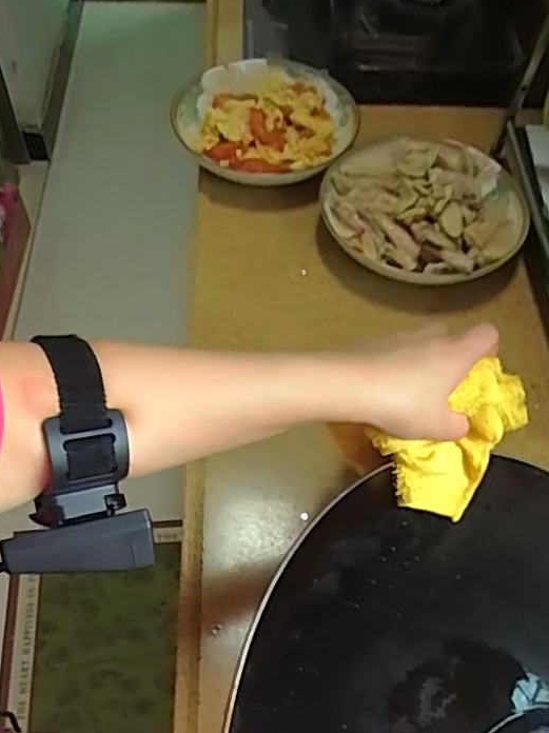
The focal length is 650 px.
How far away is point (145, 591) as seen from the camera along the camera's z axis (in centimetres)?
120.4

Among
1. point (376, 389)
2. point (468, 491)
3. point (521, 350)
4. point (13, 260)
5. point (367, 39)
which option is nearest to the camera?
point (376, 389)

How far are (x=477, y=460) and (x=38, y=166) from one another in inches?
69.97

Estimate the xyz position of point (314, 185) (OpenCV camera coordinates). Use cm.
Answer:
(4.0, -18.0, 70.2)

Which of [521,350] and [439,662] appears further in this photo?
[521,350]

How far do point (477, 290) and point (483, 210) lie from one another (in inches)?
3.87

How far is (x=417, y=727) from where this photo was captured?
1.516ft

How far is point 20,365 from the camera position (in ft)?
0.910

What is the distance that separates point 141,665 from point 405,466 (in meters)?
0.930

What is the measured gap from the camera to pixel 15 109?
1.774 meters

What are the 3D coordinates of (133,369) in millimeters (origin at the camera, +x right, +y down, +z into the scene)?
(-66, 2, 301)

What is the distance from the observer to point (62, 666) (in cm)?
112.2

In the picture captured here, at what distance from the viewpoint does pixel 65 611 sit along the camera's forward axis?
118.0 centimetres

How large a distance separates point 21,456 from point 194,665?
0.236 metres

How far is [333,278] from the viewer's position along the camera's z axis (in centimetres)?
66.2

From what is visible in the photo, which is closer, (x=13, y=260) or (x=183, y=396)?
(x=183, y=396)

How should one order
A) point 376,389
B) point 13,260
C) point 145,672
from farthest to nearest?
point 13,260, point 145,672, point 376,389

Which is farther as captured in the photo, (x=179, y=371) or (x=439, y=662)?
(x=439, y=662)

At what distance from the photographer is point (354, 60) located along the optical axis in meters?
0.829

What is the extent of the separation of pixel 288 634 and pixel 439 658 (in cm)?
18.6

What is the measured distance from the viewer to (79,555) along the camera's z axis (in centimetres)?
29.7

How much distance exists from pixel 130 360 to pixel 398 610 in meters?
0.291

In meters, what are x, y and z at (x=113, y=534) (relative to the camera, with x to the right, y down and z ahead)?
(-0.077, 0.081, 0.300)
